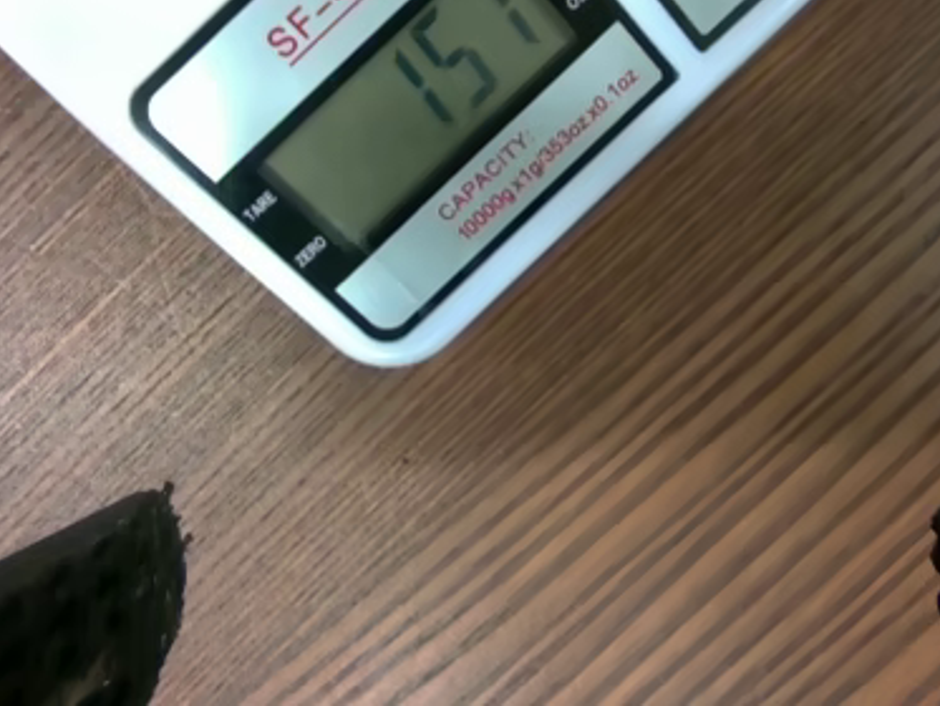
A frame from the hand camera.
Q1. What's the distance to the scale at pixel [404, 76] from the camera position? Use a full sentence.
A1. The camera sees the scale at pixel [404, 76] at a depth of 12.9 cm.

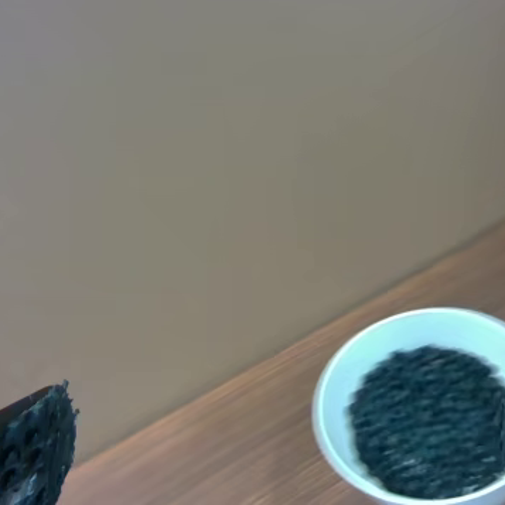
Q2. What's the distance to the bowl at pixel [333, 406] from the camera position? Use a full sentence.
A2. The camera sees the bowl at pixel [333, 406] at a depth of 37.7 cm.

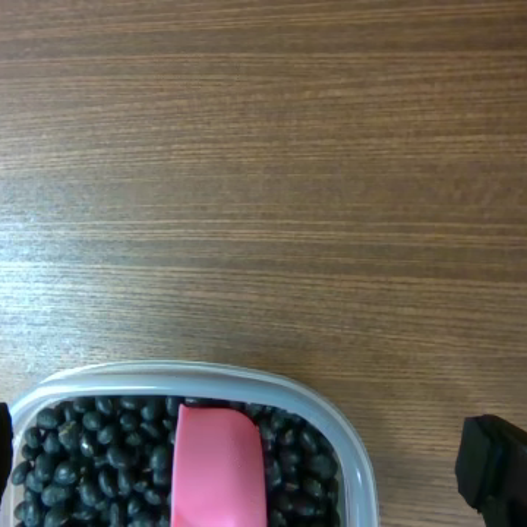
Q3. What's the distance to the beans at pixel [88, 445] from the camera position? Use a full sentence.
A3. The camera sees the beans at pixel [88, 445] at a depth of 19.7 cm.

